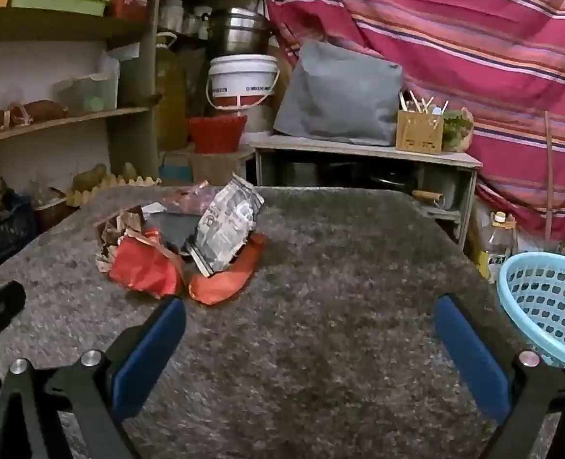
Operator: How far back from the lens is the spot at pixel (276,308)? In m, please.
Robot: 0.298 metres
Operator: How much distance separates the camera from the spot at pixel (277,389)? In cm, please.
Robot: 20.5 centimetres
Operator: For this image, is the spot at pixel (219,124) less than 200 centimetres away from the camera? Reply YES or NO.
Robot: YES
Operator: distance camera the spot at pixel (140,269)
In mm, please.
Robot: 290 millimetres
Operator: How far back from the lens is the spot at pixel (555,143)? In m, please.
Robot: 0.931 metres
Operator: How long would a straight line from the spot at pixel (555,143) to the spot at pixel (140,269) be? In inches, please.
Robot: 63.8 inches
